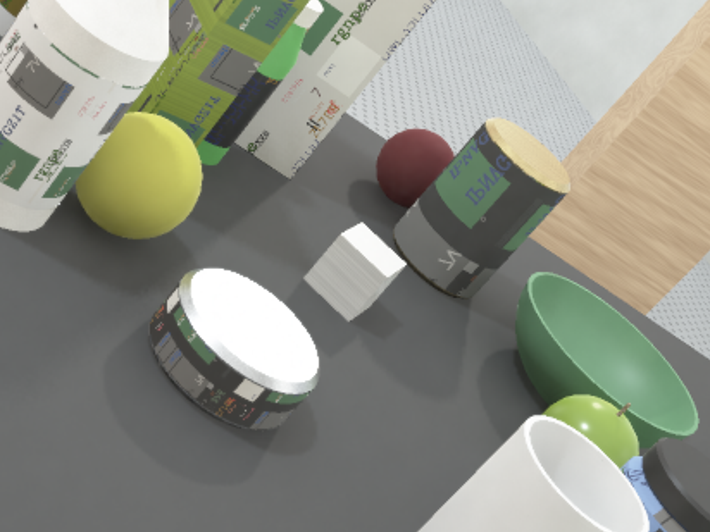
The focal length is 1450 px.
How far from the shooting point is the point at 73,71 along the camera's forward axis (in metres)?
0.661

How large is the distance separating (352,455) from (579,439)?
11.7cm

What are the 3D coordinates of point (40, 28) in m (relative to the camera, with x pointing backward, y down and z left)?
(-0.660, -0.109, 0.144)

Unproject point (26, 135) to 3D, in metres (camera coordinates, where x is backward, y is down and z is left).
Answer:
(-0.676, -0.061, 0.154)

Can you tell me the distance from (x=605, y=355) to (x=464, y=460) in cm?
24.9

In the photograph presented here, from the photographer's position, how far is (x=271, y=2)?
77.4cm

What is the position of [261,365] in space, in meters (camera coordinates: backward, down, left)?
(-0.692, 0.047, 0.045)

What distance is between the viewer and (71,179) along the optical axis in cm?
70.8

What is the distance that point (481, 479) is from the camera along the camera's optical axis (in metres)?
0.707

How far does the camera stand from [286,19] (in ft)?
2.575

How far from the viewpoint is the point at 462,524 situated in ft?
2.305

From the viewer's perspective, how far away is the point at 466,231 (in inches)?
38.48

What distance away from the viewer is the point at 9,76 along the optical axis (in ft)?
2.201

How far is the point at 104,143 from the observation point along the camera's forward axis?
0.735m
